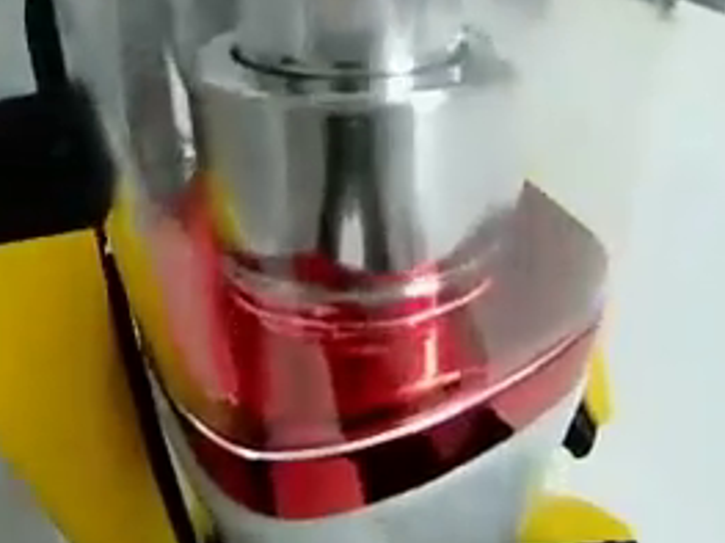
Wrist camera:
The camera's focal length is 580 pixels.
the depth at the spot at column 646, row 172?
about 32.2 cm
Kindly provide the distance between the spot at column 676, row 505 and the spot at column 676, row 373.
about 6.0 cm
i need the depth for the spot at column 676, row 373
about 20.1 cm
Can you see whether the spot at column 676, row 505 or the spot at column 709, row 106 is farther from the camera?
the spot at column 709, row 106
The spot at column 696, row 351 or the spot at column 701, row 12: which one is nearer the camera?
the spot at column 696, row 351
How far from the camera would you say the spot at column 674, row 434 is?
about 18.0 cm
How far from the spot at column 709, row 106 is the spot at column 696, row 351?
about 31.0 cm
The spot at column 646, row 172 to the spot at column 701, row 12, how far?
about 63.2 cm
